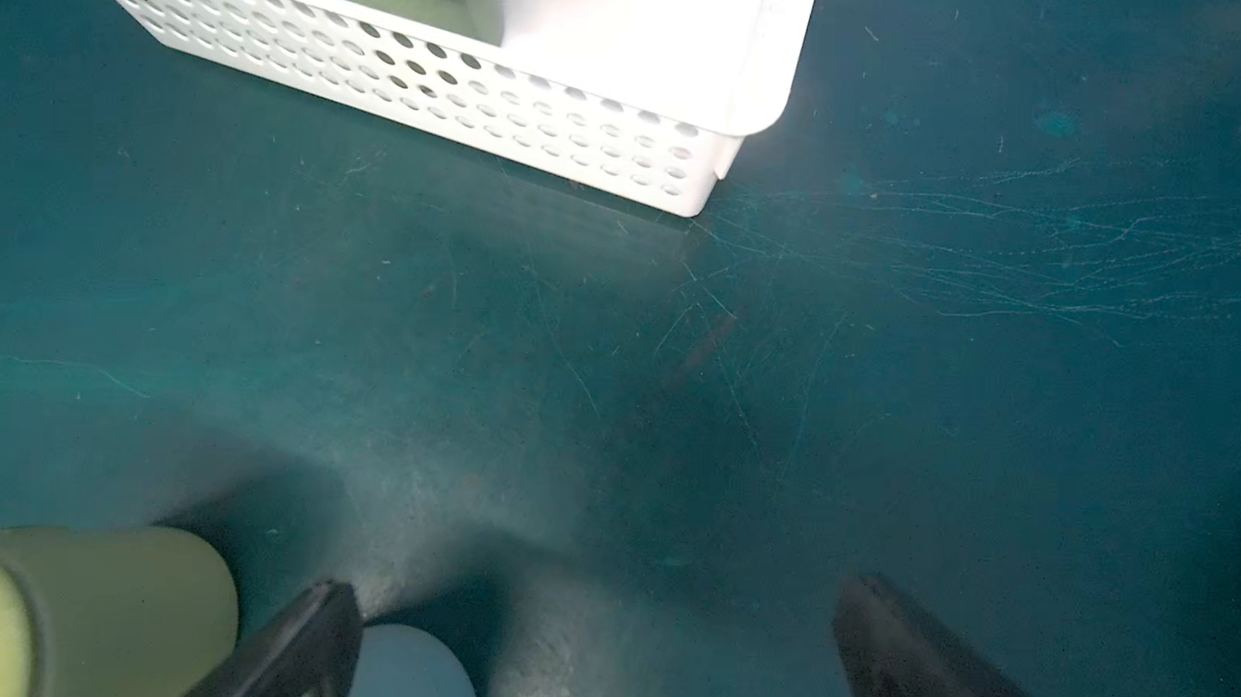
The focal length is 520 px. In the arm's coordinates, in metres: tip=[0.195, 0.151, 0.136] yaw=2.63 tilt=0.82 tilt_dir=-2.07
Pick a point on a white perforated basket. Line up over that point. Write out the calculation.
White perforated basket: pixel (693, 64)
Spot straight below the gripper: (590, 573)
Error right in the image ≈ 0.056 m
Error up in the image ≈ 0.248 m
Image right, in the arm's axes = (cos(yaw), sin(yaw)) = (cos(2.63), sin(2.63)) = (-0.872, 0.490)
Image up, in the arm's axes = (-sin(yaw), cos(yaw)) = (-0.490, -0.872)
Move = error right × image right + error up × image up = 0.056 × (-0.872, 0.490) + 0.248 × (-0.490, -0.872) = (-0.170, -0.189) m
New position = tip + move = (0.195, 0.151) + (-0.170, -0.189) = (0.025, -0.038) m
Distance to move = √((-0.170)² + (-0.189)²) = 0.254 m
Lined up before the move (within 0.02 m)? 0.254 ≥ 0.02, so no
